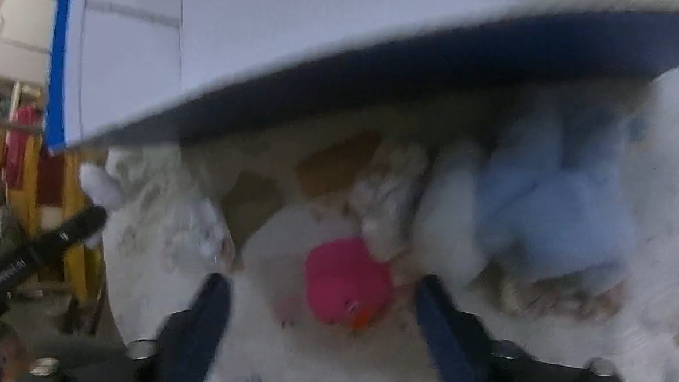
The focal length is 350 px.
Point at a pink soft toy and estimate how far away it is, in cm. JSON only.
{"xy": [349, 286], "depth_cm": 15.4}
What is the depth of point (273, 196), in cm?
21.4
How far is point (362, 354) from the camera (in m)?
0.173
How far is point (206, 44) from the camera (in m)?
0.247
